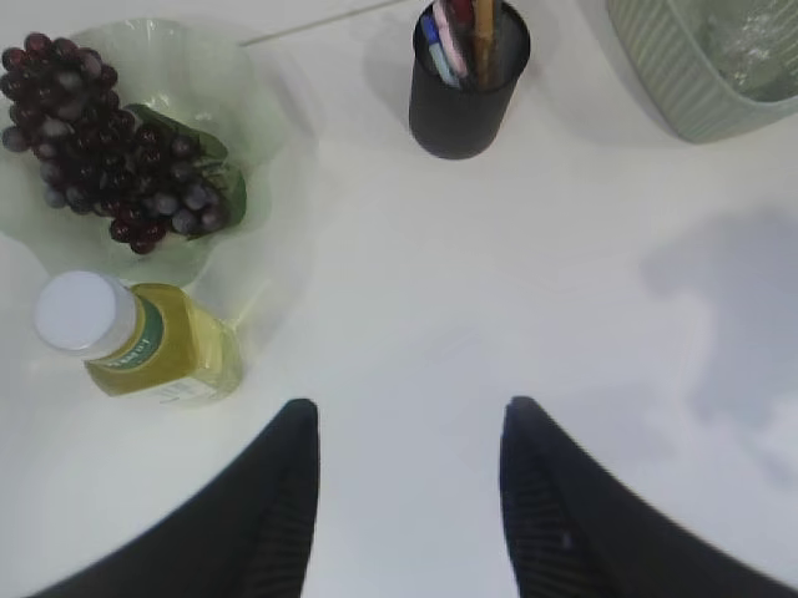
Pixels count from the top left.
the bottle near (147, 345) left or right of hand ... left
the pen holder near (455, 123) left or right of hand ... right
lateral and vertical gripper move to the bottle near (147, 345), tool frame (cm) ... 13.3 left, 7.3 down
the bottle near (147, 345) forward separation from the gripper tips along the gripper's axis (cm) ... 18.4
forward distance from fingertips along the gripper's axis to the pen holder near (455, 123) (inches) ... 14.7
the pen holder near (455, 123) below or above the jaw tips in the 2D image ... above
